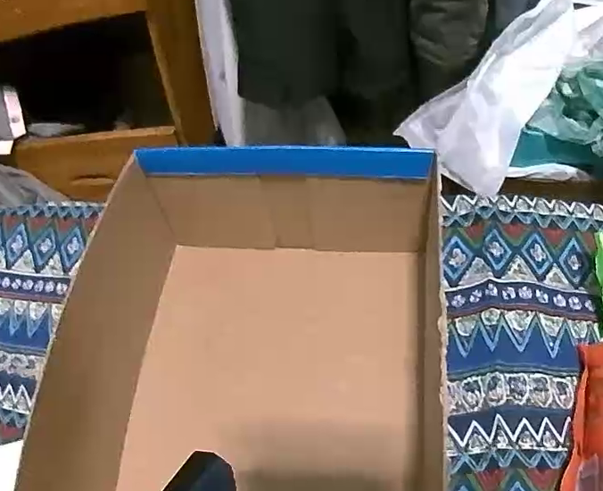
**Question:** Find the distance between the cardboard box at pixel (271, 378) and the camera. Answer in millimeters.
**Answer:** 388

**Question:** Give me the depth of the spot at (287, 315). Answer in millimeters.
**Answer:** 419

**Question:** Depth order question: does the spot at (115, 81) come after the spot at (136, 411) going away from the camera?
**Answer:** yes

**Question:** How far is it from the cardboard box at pixel (271, 378) over to the spot at (329, 394) in millimeters?
**Answer:** 45

**Question:** How long would a straight line from the spot at (300, 304) to the spot at (247, 425) be in millimeters?
**Answer:** 103

